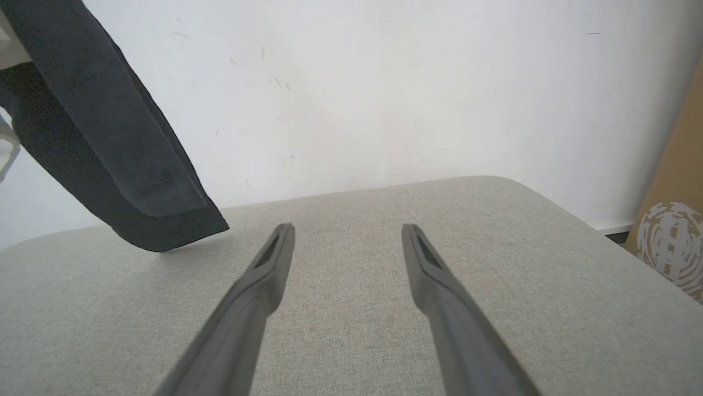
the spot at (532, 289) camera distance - 25.4 cm.
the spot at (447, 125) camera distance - 59.6 cm.
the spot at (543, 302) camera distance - 24.0 cm.
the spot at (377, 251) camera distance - 32.1 cm.
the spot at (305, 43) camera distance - 51.4 cm.
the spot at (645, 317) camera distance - 21.9 cm.
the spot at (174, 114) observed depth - 57.1 cm.
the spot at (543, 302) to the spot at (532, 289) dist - 1.6 cm.
